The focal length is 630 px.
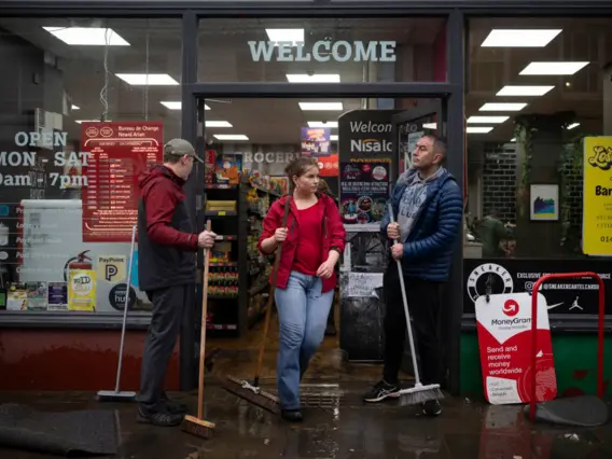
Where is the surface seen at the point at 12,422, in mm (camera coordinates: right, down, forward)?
(-1998, 1317, 4320)

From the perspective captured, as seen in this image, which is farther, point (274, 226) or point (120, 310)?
point (120, 310)

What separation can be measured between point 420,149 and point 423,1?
4.74 feet

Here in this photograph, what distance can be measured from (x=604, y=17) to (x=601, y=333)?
2.71 meters

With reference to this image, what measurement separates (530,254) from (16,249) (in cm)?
456

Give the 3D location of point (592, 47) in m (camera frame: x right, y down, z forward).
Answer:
(2.57, -1.63, 5.59)

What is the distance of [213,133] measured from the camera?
16.2 m

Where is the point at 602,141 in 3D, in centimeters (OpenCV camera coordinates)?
(256, -76, 537)

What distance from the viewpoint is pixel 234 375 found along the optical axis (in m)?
5.93

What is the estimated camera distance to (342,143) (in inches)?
256

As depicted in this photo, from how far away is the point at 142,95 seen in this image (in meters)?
5.66

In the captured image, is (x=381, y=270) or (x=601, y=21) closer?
(x=601, y=21)

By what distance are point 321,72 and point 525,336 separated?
2.82 meters

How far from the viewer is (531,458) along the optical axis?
3.93 m

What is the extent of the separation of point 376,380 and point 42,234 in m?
3.29

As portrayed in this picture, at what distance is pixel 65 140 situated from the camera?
566 centimetres

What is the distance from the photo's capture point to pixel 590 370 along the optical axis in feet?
16.9

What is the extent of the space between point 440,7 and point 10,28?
12.5ft

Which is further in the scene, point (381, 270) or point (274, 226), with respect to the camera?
point (381, 270)

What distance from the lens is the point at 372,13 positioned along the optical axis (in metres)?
5.37

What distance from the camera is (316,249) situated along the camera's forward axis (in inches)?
182
